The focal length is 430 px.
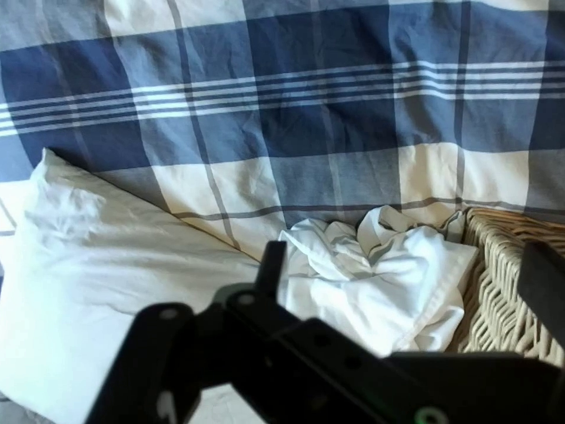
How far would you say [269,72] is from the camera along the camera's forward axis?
0.491 metres

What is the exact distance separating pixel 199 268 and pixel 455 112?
36.2cm

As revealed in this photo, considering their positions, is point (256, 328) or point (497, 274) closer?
point (256, 328)

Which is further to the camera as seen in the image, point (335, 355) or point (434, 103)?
point (434, 103)

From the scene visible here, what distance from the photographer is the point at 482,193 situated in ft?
1.651

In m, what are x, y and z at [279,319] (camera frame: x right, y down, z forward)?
(-0.001, 0.026, 0.106)

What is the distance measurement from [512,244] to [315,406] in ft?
1.305

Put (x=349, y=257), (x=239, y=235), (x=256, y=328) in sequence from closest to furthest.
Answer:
1. (x=256, y=328)
2. (x=349, y=257)
3. (x=239, y=235)

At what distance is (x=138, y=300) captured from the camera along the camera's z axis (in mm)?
555

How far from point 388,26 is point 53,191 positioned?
1.495 ft

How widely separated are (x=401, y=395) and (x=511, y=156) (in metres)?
0.470

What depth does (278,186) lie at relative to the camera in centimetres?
55.4

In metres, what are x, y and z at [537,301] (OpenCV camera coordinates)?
(0.087, 0.031, 0.141)

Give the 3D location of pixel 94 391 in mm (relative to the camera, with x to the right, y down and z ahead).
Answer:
(-249, 240, 600)

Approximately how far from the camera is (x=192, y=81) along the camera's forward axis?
20.23 inches

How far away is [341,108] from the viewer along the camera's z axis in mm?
489

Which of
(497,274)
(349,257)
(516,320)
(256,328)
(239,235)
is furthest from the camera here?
(239,235)

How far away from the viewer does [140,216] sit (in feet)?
1.912

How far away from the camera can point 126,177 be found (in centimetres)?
58.6

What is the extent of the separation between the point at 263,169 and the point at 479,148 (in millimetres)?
257

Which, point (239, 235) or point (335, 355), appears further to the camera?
point (239, 235)

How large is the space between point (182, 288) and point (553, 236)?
0.442 metres

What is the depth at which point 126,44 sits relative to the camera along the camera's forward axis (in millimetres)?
513
